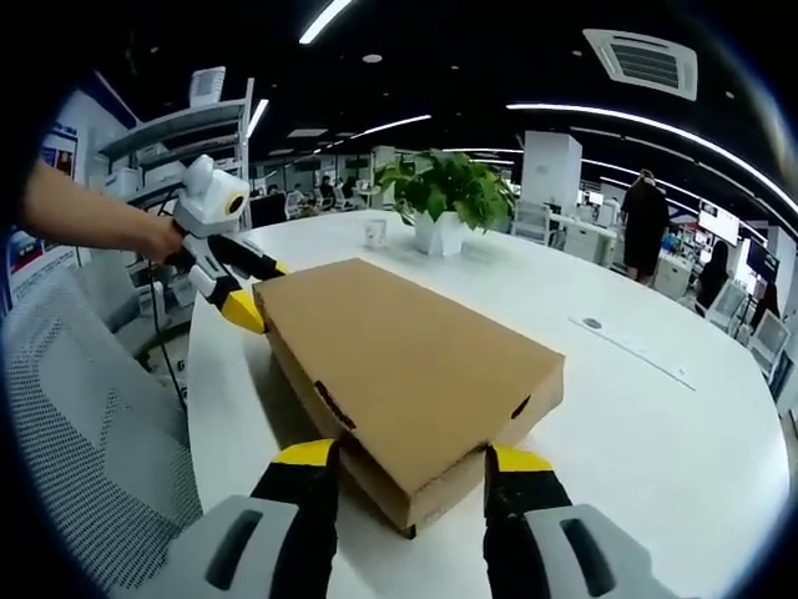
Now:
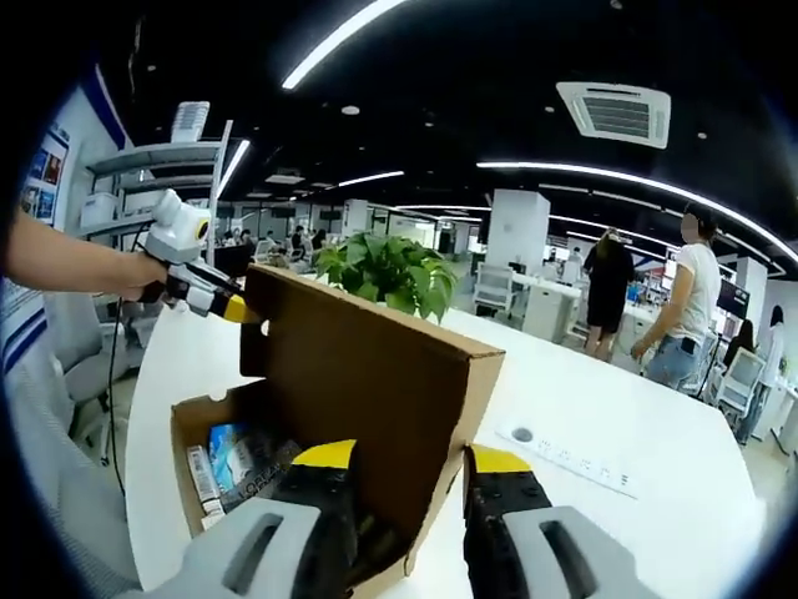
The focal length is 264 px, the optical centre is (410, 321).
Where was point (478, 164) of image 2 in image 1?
[507, 105]
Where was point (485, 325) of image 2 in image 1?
[535, 246]
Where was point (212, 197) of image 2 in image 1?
[239, 155]
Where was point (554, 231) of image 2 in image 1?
[587, 176]
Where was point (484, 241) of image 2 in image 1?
[518, 182]
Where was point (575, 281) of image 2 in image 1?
[610, 224]
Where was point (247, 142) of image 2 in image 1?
[265, 101]
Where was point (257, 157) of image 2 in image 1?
[276, 115]
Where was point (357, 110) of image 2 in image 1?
[378, 57]
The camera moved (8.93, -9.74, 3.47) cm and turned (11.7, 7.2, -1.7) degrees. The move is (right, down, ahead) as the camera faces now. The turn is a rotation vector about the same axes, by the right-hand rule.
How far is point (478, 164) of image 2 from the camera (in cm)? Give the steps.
In image 1: (507, 105)
Lens distortion: too large to triangulate
Estimated depth ≈ 377.1 cm
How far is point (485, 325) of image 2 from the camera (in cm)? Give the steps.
In image 1: (535, 246)
Lens distortion: too large to triangulate
Estimated depth ≈ 101.6 cm
